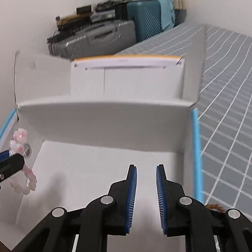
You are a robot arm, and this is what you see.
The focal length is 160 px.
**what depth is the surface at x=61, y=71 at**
16.8 inches

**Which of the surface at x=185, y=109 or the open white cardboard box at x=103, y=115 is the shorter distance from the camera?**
The surface at x=185, y=109

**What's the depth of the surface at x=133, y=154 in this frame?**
11.7 inches

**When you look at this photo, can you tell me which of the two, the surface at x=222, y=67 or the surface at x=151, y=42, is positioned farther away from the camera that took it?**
The surface at x=151, y=42

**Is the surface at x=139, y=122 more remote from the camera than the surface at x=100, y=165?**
No

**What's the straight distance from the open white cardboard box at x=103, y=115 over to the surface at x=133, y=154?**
3.9 inches

